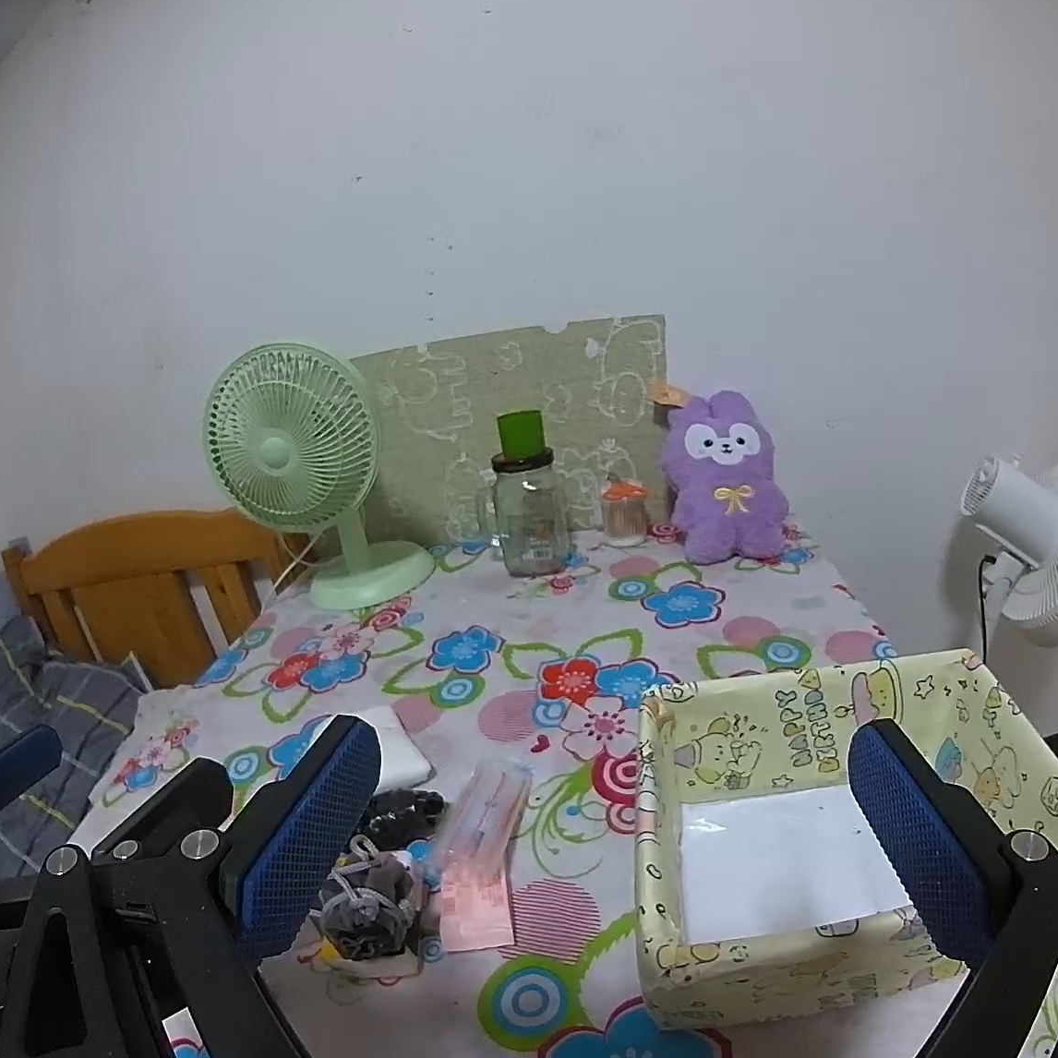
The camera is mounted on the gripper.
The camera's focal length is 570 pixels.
Prompt: Give your best guess for how wide the purple plush bunny at (717,446) is.
A) 121 millimetres
B) 212 millimetres
Response: A

Prompt: Which object, the purple plush bunny at (717,446) or the green desk fan at (292,417), has more distance to the camera?
A) the green desk fan
B) the purple plush bunny
Response: B

Prompt: How far does the green desk fan at (292,417) sit from the yellow patterned box at (733,738)?
A) 508 millimetres
B) 813 millimetres
Response: A

Prompt: In this picture, how far from the camera is the yellow patterned box at (733,738)?
A) 298 millimetres
B) 445 millimetres
Response: A

